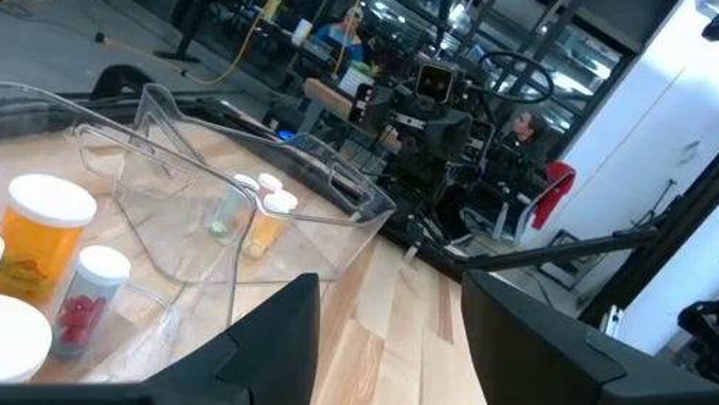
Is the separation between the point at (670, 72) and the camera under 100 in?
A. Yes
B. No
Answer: B
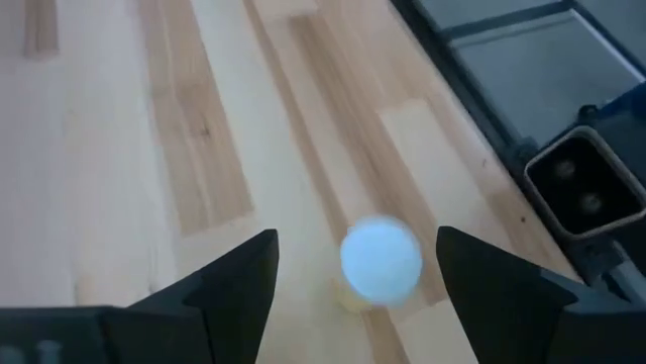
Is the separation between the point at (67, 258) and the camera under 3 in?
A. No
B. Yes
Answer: A
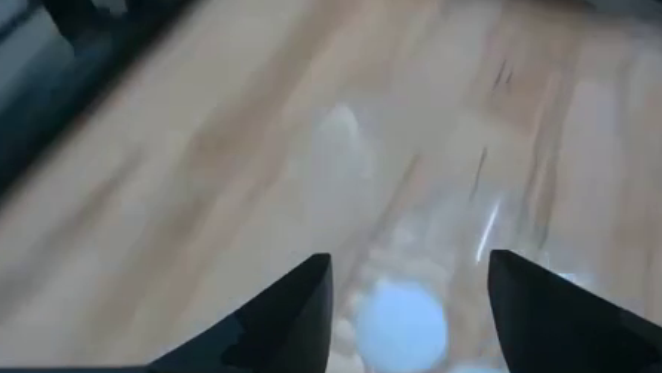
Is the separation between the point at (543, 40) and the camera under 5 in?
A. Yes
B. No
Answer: B
